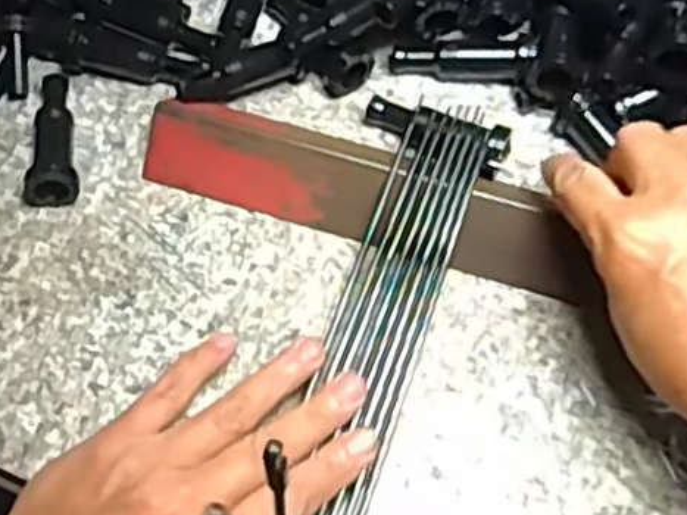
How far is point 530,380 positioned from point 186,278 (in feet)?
0.498

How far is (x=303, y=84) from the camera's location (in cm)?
47.0

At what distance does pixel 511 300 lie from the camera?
0.425 metres

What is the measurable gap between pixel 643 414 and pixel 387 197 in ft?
0.445

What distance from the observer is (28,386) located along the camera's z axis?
0.393 metres

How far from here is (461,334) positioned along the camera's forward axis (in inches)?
16.38

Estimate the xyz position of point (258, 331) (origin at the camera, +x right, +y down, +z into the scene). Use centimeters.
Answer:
(-3.8, 3.2, 41.1)

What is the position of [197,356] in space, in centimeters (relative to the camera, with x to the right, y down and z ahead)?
(-5.9, 3.9, 38.1)

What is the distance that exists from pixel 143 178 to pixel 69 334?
8.2cm

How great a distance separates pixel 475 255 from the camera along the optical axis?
437 millimetres

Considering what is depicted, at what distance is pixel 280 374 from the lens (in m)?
0.376

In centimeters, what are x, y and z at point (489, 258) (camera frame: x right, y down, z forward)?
(6.3, 0.0, 43.5)

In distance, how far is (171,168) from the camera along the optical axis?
1.418ft

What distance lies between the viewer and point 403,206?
0.413 meters

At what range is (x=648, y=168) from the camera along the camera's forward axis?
35.8 centimetres
